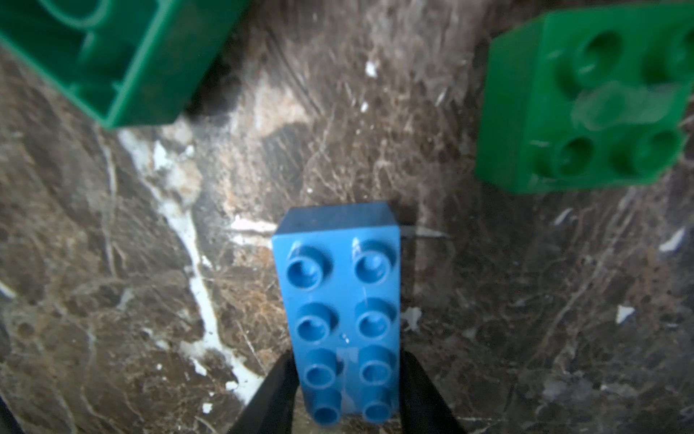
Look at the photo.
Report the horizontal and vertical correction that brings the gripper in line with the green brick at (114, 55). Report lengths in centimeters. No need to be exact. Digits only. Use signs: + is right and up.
-5, 9
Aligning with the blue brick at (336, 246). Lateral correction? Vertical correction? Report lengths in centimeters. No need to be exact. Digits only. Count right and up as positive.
0, 6
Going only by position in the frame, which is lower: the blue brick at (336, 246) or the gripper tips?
the gripper tips
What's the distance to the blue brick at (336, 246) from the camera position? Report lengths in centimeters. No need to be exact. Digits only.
6
